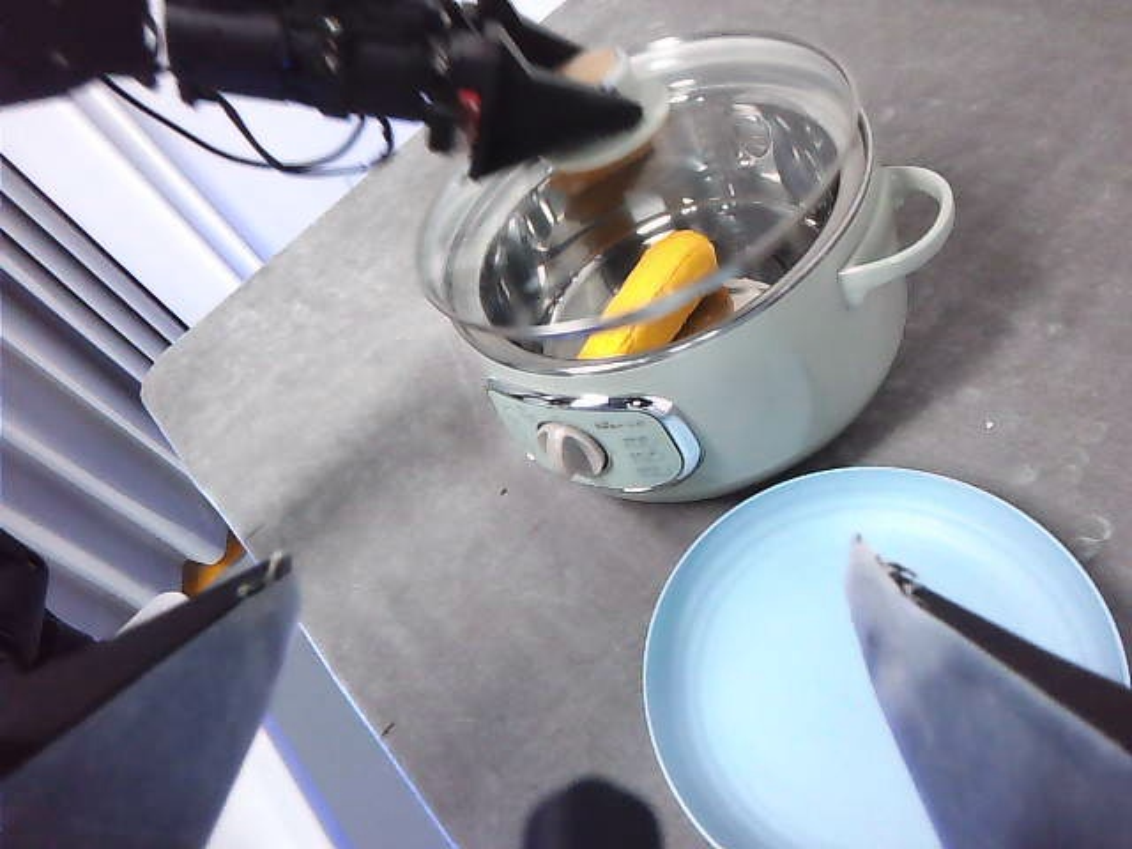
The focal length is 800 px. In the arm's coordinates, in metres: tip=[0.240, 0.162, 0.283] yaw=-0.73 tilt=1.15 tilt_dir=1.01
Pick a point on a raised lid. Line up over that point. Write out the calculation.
Raised lid: at (708, 160)
Going straight down, the gripper lands: below the picture
Offset right in the picture: about 0.028 m
Offset up in the picture: about 0.384 m
Picture right, in the arm's axes = (cos(yaw), sin(yaw)) = (cos(-0.73), sin(-0.73)) = (0.745, -0.667)
Picture up, in the arm's axes = (-sin(yaw), cos(yaw)) = (0.667, 0.745)
Move = offset right * picture right + offset up * picture up = 0.028 * (0.745, -0.667) + 0.384 * (0.667, 0.745) = (0.277, 0.267) m
New position = tip + move = (0.240, 0.162) + (0.277, 0.267) = (0.517, 0.429) m
Distance to move = sqrt(0.277^2 + 0.267^2) = 0.385 m
Lined up to begin with (within 0.02 m)? 0.385 >= 0.02, so no
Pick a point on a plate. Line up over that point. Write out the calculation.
Plate: at (779, 657)
Going straight down, the gripper lands: below the picture
Offset right in the picture: about 0.011 m
Offset up in the picture: about 0.108 m
Picture right, in the arm's axes = (cos(yaw), sin(yaw)) = (cos(-0.73), sin(-0.73)) = (0.745, -0.667)
Picture up, in the arm's axes = (-sin(yaw), cos(yaw)) = (0.667, 0.745)
Move = offset right * picture right + offset up * picture up = 0.011 * (0.745, -0.667) + 0.108 * (0.667, 0.745) = (0.080, 0.073) m
New position = tip + move = (0.240, 0.162) + (0.080, 0.073) = (0.320, 0.235) m
Distance to move = sqrt(0.080^2 + 0.073^2) = 0.108 m
Lined up to begin with (within 0.02 m)? 0.108 >= 0.02, so no
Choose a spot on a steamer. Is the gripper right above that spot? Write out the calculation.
Steamer: at (779, 379)
Going straight down, the gripper lands: below the picture
Offset right in the picture: about 0.039 m
Offset up in the picture: about 0.199 m
Picture right, in the arm's axes = (cos(yaw), sin(yaw)) = (cos(-0.73), sin(-0.73)) = (0.745, -0.667)
Picture up, in the arm's axes = (-sin(yaw), cos(yaw)) = (0.667, 0.745)
Move = offset right * picture right + offset up * picture up = 0.039 * (0.745, -0.667) + 0.199 * (0.667, 0.745) = (0.162, 0.122) m
New position = tip + move = (0.240, 0.162) + (0.162, 0.122) = (0.402, 0.284) m
Distance to move = sqrt(0.162^2 + 0.122^2) = 0.203 m
Lined up (within 0.02 m)? 0.203 >= 0.02, so no
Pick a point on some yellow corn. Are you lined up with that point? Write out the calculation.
Yellow corn: at (653, 294)
Going straight down, the gripper lands: below the picture
Offset right in the picture: about -0.018 m
Offset up in the picture: about 0.294 m
Picture right, in the arm's axes = (cos(yaw), sin(yaw)) = (cos(-0.73), sin(-0.73)) = (0.745, -0.667)
Picture up, in the arm's axes = (-sin(yaw), cos(yaw)) = (0.667, 0.745)
Move = offset right * picture right + offset up * picture up = -0.018 * (0.745, -0.667) + 0.294 * (0.667, 0.745) = (0.183, 0.231) m
New position = tip + move = (0.240, 0.162) + (0.183, 0.231) = (0.423, 0.393) m
Distance to move = sqrt(0.183^2 + 0.231^2) = 0.295 m
Lined up (within 0.02 m)? 0.295 >= 0.02, so no
